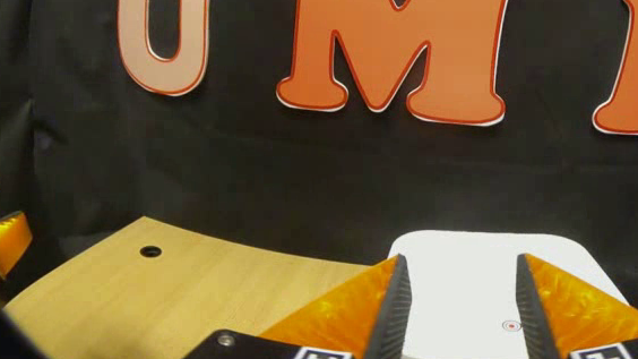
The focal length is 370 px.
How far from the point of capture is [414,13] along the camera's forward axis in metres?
0.42

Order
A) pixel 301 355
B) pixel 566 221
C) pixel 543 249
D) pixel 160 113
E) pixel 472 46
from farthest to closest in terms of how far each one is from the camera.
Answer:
1. pixel 160 113
2. pixel 566 221
3. pixel 472 46
4. pixel 543 249
5. pixel 301 355

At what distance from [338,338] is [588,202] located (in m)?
0.60

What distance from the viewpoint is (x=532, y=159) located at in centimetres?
49.1

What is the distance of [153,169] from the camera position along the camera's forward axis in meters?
0.75

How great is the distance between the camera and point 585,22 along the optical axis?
0.35 meters

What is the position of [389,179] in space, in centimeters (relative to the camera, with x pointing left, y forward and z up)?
(-11.3, 57.9, 0.0)

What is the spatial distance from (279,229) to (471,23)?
21.29 inches

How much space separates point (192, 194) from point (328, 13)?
0.50 metres

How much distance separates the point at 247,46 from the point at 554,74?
0.47m

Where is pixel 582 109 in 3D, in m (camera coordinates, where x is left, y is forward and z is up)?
(-0.384, 0.424, 0.106)

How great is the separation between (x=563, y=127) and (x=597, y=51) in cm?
14.4

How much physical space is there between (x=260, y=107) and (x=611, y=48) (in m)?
0.56

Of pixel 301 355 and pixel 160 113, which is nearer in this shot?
pixel 301 355

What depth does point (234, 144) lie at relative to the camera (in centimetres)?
63.7

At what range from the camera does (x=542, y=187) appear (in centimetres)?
51.3

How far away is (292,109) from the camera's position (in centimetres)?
56.2

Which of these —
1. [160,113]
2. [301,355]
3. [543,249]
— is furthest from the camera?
[160,113]

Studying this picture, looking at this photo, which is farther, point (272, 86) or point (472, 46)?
point (272, 86)

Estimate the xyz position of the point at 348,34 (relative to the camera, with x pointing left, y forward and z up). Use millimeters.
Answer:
(-33, 468, 224)

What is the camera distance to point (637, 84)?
372 mm

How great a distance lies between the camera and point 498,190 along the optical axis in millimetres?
537
